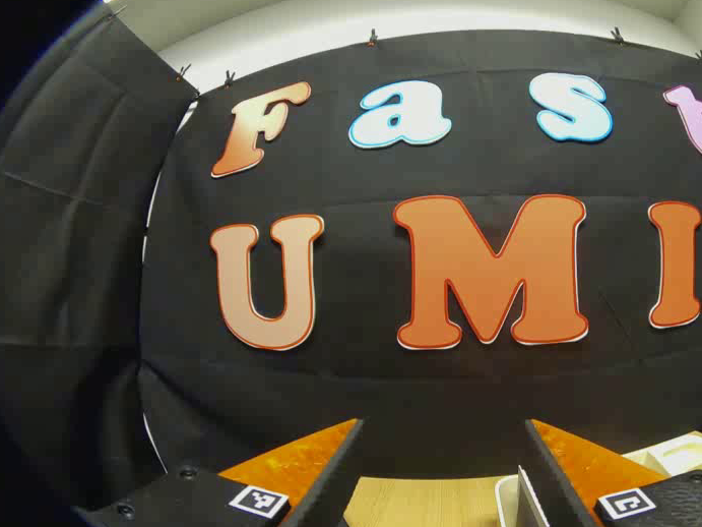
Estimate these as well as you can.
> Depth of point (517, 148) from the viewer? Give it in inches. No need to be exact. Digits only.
22
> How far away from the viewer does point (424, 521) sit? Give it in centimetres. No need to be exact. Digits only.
44
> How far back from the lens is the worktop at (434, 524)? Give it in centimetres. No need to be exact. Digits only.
42
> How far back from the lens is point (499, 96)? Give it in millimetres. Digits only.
570
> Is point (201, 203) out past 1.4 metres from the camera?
No
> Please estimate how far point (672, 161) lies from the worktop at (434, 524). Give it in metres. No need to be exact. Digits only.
1.00
